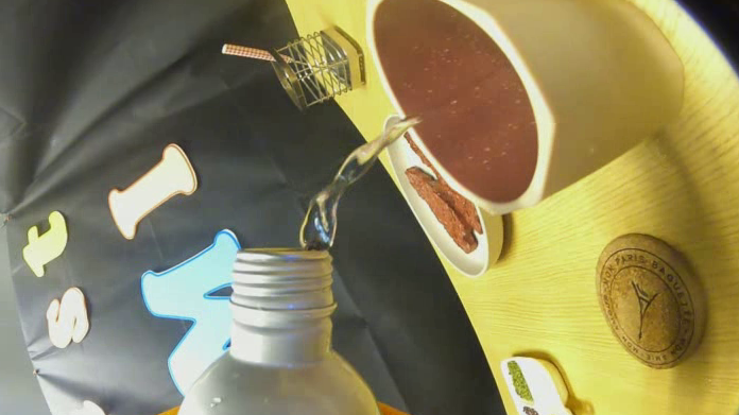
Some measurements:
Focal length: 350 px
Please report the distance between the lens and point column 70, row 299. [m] 0.70
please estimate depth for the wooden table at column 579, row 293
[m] 0.20
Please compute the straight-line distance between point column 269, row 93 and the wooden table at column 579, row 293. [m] 0.79
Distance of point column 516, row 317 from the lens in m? 0.31
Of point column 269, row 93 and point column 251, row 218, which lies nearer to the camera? point column 251, row 218
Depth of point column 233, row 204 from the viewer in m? 0.70
